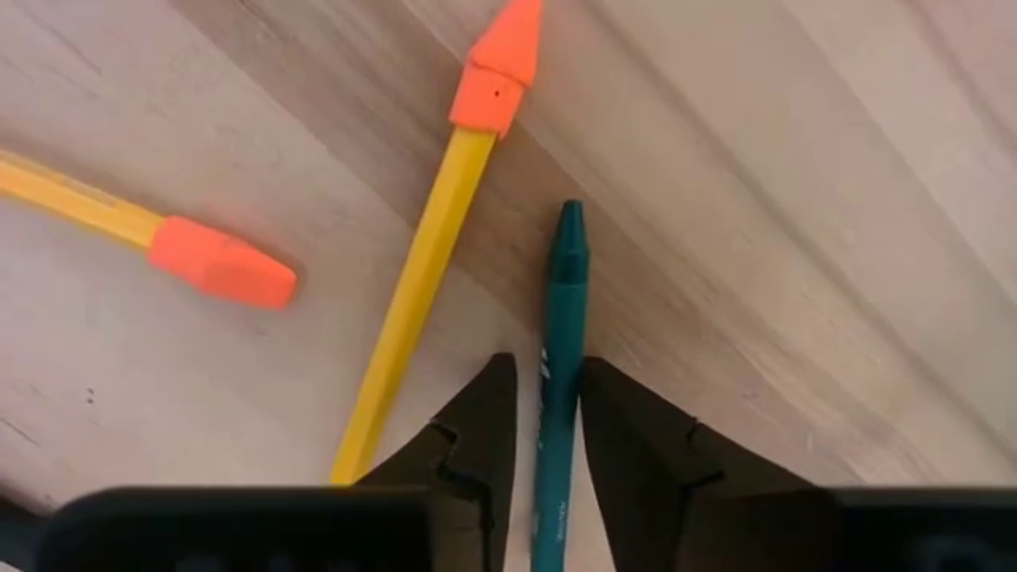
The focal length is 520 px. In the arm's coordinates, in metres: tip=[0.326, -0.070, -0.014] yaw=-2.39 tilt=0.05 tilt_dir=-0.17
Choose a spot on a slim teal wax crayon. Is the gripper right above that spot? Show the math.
Slim teal wax crayon: pixel (553, 382)
Going straight down, the gripper lands at: (553, 378)
Error right in the image ≈ -0.001 m
Error up in the image ≈ 0.005 m
Image right, in the arm's axes = (cos(yaw), sin(yaw)) = (cos(-2.39), sin(-2.39)) = (-0.731, -0.683)
Image up, in the arm's axes = (-sin(yaw), cos(yaw)) = (0.683, -0.731)
Move = error right × image right + error up × image up = -0.001 × (-0.731, -0.683) + 0.005 × (0.683, -0.731) = (0.004, -0.003) m
Goal = tip + move = (0.326, -0.070) + (0.004, -0.003) = (0.330, -0.073) m
Distance to move = √(0.004² + (-0.003)²) = 0.005 m
Lined up (within 0.02 m)? 0.005 < 0.02, so yes
